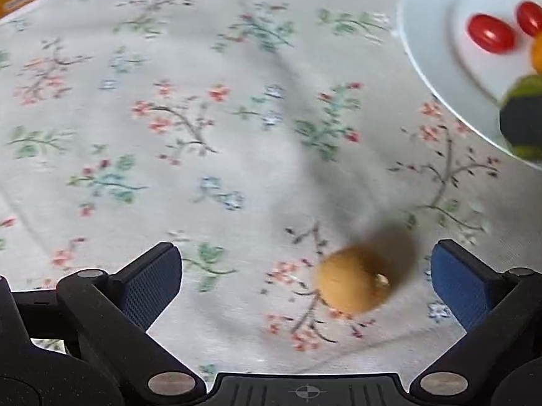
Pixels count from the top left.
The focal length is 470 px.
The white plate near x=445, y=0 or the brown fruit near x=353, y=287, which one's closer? the brown fruit
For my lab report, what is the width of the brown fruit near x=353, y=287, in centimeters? about 2.7 centimeters
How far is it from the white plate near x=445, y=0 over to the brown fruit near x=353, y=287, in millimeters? about 199 millimeters
